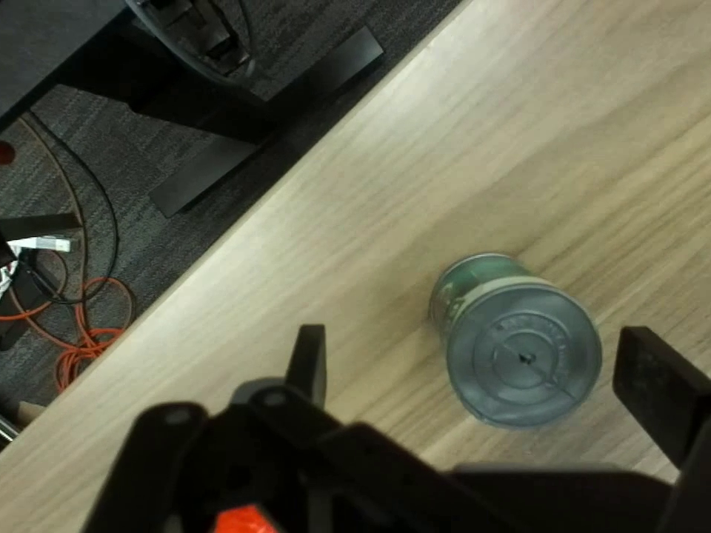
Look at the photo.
How far does the wooden table at (635, 148) lie from the point of view of this shot? 8.2 inches
distance from camera to pixel (426, 156)? 8.4 inches
From the camera, how far is the green-labelled can at (523, 355)? 6.2 inches
